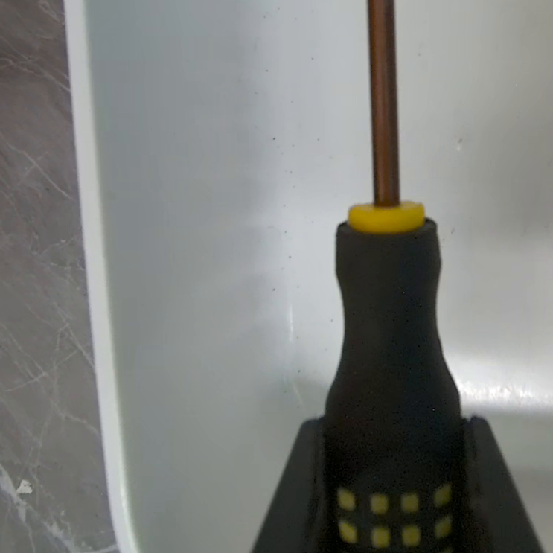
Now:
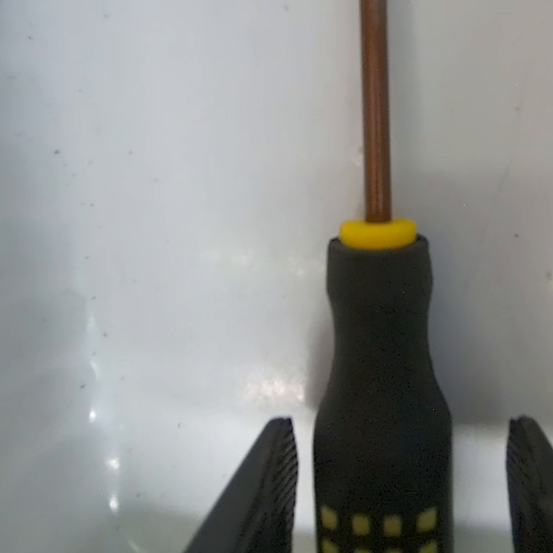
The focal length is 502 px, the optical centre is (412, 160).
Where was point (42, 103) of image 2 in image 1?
[267, 108]
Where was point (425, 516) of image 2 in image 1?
moved
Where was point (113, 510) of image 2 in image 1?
[284, 379]
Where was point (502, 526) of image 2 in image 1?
[545, 413]
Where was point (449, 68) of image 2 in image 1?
[513, 91]
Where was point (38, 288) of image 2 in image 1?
[256, 220]
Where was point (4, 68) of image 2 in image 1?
[251, 87]
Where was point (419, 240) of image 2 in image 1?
moved
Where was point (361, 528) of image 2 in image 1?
moved
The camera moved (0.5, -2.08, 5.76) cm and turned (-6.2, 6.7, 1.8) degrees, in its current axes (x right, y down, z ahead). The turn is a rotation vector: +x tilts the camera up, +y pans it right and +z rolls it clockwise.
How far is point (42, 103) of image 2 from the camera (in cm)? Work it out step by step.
Same point in image 1: (267, 108)
Lens distortion: small
With the camera's turn undone = (267, 108) rotated by (6.2, -6.7, -1.8) degrees = (195, 55)
Parallax in x = 195 − 42 = 153 px
Pixels from centre = 195 − 412 = -217 px
Depth = (focal length × move right − pixels from centre × move ahead) / parallax = (502 × 0.5 − (-217) × 5.76) / 153 = (251 − (-1249.92)) / 153 = 1500.92 / 153 = 9.8 cm
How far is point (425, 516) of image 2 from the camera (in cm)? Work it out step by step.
Same point in image 1: it moved, so can't triangulate
Depth ≈ 8.4 cm
